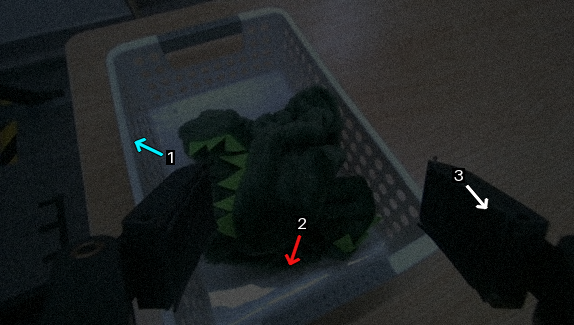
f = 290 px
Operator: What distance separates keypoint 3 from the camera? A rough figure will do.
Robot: 7 cm
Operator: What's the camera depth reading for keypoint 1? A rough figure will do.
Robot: 22 cm
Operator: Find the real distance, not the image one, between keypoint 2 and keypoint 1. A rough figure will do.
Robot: 15 cm
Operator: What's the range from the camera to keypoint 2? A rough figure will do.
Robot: 22 cm
